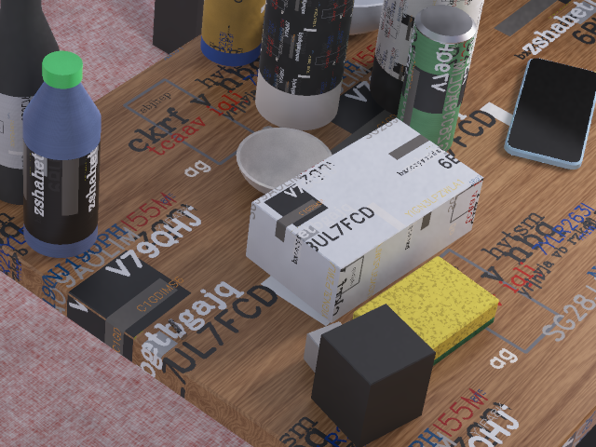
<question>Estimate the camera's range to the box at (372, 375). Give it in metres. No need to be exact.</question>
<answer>1.2</answer>
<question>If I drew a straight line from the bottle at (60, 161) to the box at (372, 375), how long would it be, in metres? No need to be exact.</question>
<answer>0.3</answer>
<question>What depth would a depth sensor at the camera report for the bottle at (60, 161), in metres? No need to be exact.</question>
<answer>1.3</answer>
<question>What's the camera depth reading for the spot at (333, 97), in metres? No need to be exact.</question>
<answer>1.5</answer>
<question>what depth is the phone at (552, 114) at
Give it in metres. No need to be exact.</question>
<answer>1.6</answer>
